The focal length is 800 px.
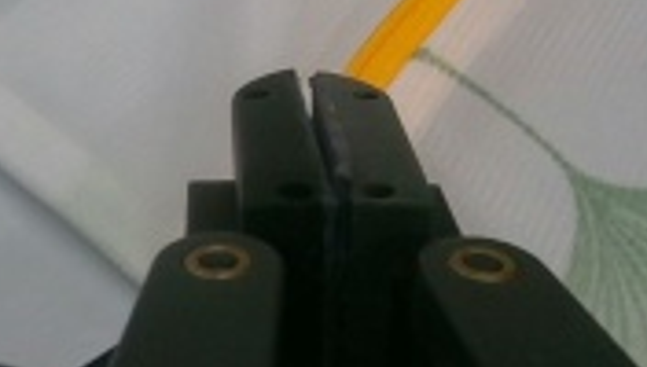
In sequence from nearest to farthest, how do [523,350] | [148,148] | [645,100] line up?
[523,350] < [148,148] < [645,100]

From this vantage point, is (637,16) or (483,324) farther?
(637,16)

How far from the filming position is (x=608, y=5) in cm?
16.5

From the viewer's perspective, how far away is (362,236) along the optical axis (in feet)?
0.278

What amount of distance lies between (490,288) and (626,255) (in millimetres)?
78

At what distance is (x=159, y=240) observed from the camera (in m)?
0.131

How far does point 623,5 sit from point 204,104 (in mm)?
87

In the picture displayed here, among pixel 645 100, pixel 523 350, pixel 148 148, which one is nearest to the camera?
pixel 523 350

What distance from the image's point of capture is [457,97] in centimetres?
15.1

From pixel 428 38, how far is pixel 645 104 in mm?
43

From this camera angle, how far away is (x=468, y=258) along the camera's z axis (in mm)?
82

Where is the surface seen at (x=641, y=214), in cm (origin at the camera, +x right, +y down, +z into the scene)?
(5.6, 0.5, 14.8)

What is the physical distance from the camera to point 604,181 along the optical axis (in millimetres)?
149

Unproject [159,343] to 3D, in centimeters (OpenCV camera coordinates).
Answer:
(-1.4, 1.3, 6.6)

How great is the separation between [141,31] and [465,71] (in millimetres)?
61

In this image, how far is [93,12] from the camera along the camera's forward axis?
14.5cm

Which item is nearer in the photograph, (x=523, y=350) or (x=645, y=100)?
(x=523, y=350)

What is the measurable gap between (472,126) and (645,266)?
38mm

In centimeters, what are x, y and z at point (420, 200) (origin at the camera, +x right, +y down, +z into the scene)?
(1.0, 0.2, 8.6)

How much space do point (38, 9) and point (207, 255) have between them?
86 millimetres

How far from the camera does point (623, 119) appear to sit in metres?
0.155

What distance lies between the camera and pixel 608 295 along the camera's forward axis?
14.1cm
